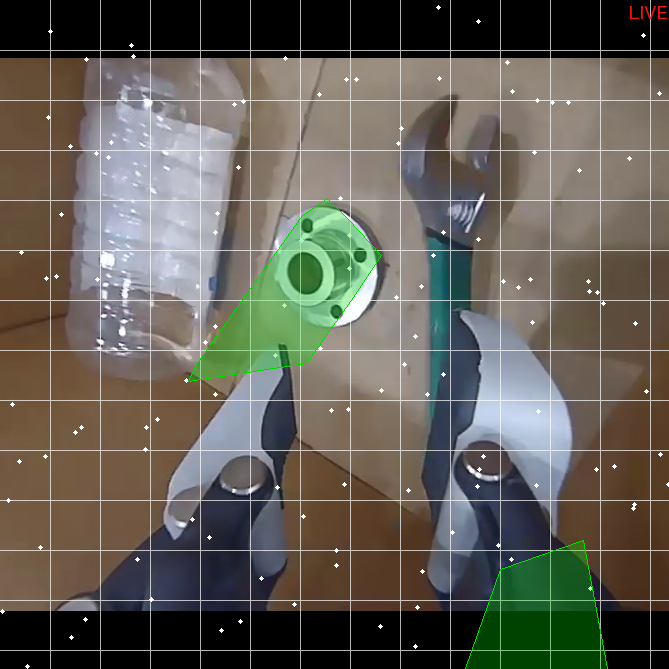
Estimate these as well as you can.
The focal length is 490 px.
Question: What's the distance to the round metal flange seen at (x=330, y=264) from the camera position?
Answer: Somewhere near 21.3 cm.

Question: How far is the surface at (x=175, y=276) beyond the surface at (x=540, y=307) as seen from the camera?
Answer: About 4.5 cm.

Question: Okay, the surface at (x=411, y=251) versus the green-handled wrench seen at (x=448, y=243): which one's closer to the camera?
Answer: The green-handled wrench seen at (x=448, y=243) is closer.

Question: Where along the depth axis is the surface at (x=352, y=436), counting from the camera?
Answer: 24.9 cm.

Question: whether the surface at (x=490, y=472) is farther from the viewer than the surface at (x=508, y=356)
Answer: nope

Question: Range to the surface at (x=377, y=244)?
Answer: 21.8 cm from the camera.

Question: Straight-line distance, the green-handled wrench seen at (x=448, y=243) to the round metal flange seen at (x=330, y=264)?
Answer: About 5.6 cm apart.

